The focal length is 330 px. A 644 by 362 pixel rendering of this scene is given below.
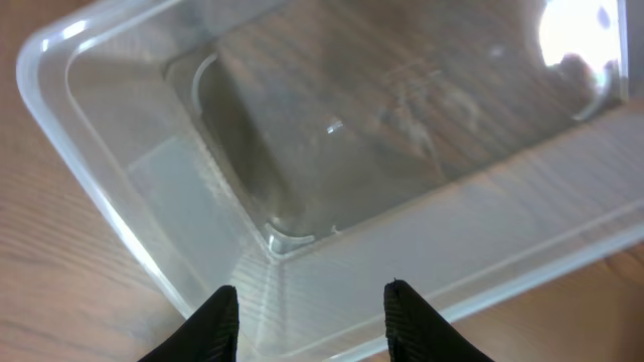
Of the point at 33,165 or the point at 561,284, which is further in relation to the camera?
the point at 561,284

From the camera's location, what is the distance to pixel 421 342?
7.0 cm

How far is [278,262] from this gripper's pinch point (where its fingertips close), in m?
0.168

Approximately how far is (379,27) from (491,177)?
14.2cm

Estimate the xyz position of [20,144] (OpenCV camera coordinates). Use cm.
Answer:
(-19.4, -2.4, 20.6)

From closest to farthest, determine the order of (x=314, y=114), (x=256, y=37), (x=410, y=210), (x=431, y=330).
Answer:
(x=431, y=330)
(x=256, y=37)
(x=314, y=114)
(x=410, y=210)

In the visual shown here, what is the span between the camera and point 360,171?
9.41 inches

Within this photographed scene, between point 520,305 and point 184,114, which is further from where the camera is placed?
point 520,305

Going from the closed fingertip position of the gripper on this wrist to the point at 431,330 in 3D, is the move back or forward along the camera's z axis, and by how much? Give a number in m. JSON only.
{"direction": "back", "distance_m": 0.030}

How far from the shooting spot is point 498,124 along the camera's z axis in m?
0.239

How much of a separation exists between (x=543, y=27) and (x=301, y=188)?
199 millimetres

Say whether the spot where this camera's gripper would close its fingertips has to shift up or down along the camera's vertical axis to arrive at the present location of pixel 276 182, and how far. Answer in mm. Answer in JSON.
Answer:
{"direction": "up", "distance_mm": 33}

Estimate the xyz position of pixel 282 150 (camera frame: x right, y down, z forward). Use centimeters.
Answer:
(-3.0, -2.2, 22.7)

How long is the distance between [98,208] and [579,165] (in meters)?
0.364

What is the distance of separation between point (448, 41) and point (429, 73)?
0.076 feet

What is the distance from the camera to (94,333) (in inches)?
10.26

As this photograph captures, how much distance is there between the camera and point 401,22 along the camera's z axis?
0.679ft

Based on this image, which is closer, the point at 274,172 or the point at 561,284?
the point at 274,172

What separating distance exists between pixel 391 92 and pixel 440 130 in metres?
0.046

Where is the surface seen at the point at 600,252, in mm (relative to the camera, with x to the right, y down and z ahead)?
(249, 65, 293)

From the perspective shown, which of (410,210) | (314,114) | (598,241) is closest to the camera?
(314,114)

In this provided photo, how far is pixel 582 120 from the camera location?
0.245 meters

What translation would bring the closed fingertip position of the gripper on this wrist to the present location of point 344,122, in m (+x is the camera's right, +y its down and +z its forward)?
(0.014, -0.075, 0.130)

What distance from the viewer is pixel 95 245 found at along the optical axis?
23.5 centimetres

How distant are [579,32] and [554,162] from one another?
0.093 metres

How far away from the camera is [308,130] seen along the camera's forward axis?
0.735 ft

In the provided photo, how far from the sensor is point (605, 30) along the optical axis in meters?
0.224
